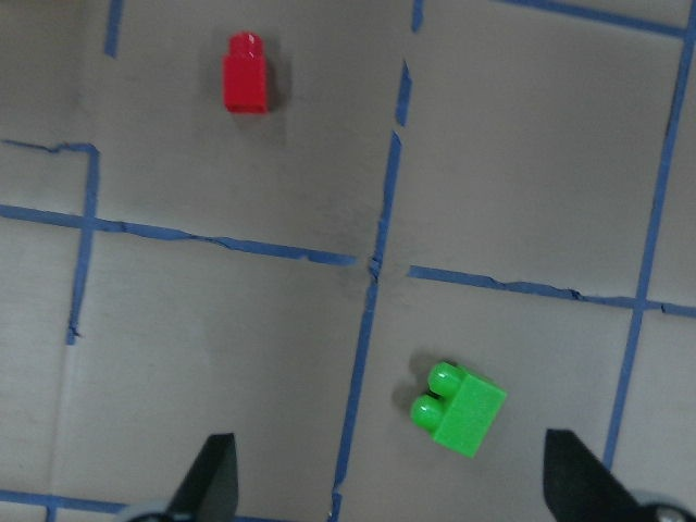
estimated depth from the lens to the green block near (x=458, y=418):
16.2 inches
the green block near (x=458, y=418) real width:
2.0 inches
